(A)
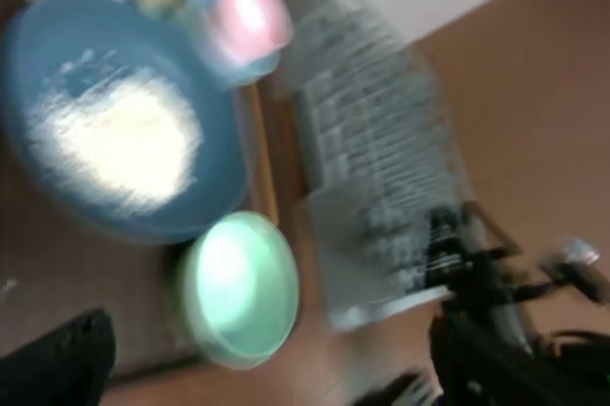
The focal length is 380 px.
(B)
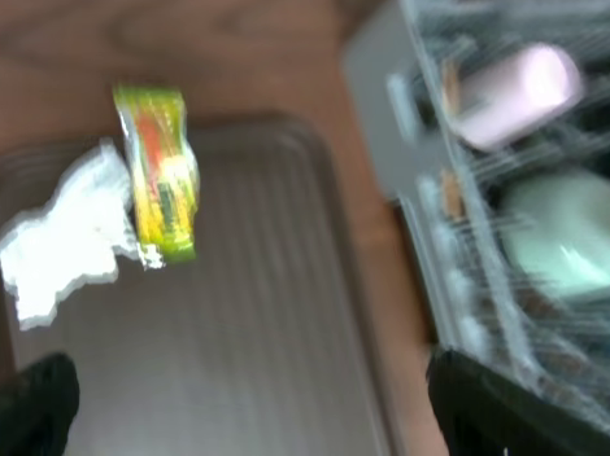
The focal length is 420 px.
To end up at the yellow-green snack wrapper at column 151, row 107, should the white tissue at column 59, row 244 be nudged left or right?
Right
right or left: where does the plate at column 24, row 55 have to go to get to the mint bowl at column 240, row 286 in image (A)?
Right
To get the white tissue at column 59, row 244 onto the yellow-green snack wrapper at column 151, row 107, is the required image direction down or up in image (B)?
Up
